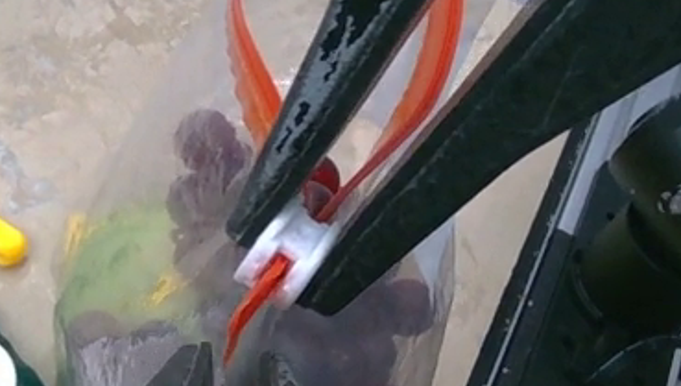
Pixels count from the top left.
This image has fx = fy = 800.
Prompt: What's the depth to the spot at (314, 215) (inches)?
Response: Maybe 4 inches.

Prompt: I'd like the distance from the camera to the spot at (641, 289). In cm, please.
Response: It's roughly 41 centimeters from the lens.

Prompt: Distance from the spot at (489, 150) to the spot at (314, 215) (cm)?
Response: Close to 3 centimeters.

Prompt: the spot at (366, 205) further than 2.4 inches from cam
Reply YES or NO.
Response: YES.

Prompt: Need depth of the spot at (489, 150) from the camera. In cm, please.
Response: It's 10 centimeters away.

